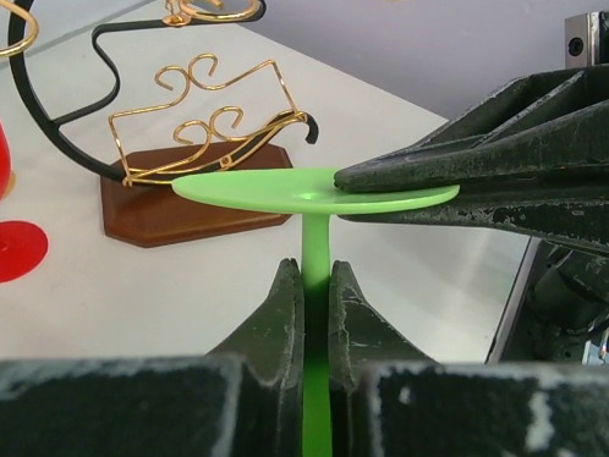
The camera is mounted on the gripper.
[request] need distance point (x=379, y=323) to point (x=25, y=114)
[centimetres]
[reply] 64.1 centimetres
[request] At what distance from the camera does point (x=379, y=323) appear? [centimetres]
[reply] 9.5 centimetres
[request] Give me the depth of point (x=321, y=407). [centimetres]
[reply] 11.1 centimetres
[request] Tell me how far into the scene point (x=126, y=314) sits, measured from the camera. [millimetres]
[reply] 442 millimetres
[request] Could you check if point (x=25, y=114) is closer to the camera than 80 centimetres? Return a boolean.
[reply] True
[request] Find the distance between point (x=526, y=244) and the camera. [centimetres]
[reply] 55.4 centimetres
